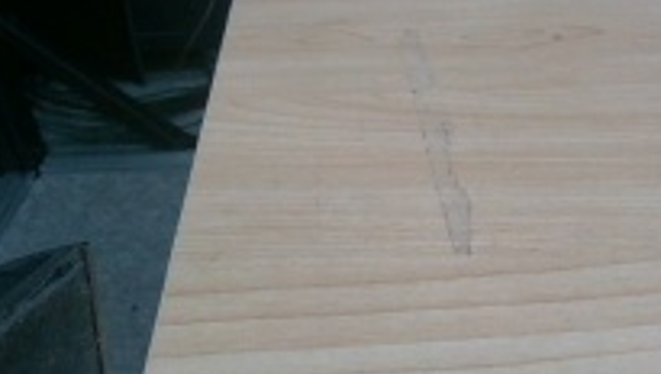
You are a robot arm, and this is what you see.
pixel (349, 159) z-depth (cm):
21.9
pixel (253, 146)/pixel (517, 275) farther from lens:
pixel (253, 146)
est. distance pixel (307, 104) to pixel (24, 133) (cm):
82.2
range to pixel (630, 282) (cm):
17.1
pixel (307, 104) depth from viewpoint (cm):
24.7
